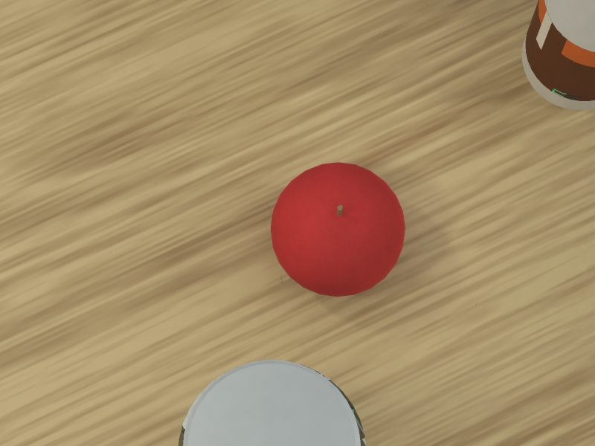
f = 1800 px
- How much more depth does the spot at pixel (353, 173) have than the spot at pixel (255, 396), in centimetres?
- ~12.4 cm
- How much more depth does the spot at pixel (1, 208) have than the spot at pixel (207, 398), in centimetres?
- ~17.4 cm
- How much more depth does the spot at pixel (560, 236) have than the spot at pixel (349, 421), in centimetres?
- ~17.4 cm
